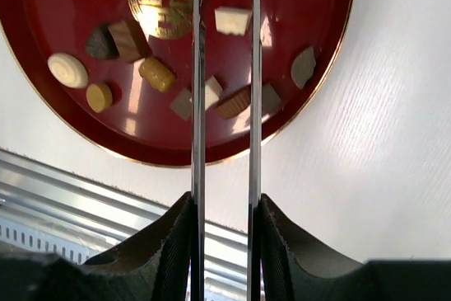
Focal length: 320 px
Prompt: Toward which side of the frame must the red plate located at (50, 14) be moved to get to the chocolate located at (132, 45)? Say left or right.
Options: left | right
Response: right

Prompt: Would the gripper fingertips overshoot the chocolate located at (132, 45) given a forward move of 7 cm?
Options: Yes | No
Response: No

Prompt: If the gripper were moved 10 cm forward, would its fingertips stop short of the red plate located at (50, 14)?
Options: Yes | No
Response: Yes

